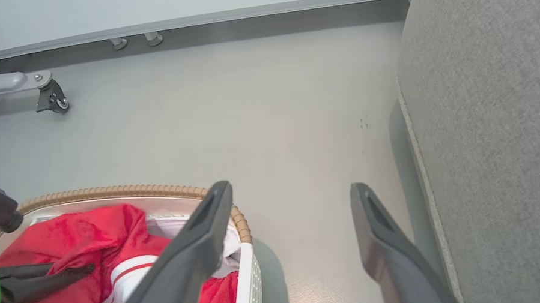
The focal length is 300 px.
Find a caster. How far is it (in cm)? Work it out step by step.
Position in the image: (53, 98)
Edges: (52, 111), (54, 80)
Span in pixels = √((54 − 52)² + (111 − 80)²) = 31 px
True span ≈ 6.1 cm
Distance = focal length × true span / span in pixels = 300 × 6.1 / 31 = 59.0 cm
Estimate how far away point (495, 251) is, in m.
0.178
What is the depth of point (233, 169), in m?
0.469
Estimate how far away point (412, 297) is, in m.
0.067
